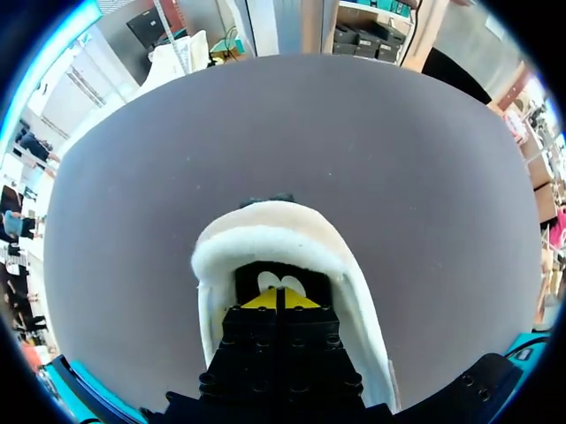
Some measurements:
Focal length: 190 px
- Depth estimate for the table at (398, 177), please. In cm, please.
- About 17.3cm from the camera.
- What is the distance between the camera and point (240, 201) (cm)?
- Around 17.8cm.
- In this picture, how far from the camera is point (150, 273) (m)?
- Around 0.166m.
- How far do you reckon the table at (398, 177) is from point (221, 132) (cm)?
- That's roughly 21.2cm.
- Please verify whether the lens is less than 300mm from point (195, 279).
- yes
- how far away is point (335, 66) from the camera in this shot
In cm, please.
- Looks like 22.8cm.
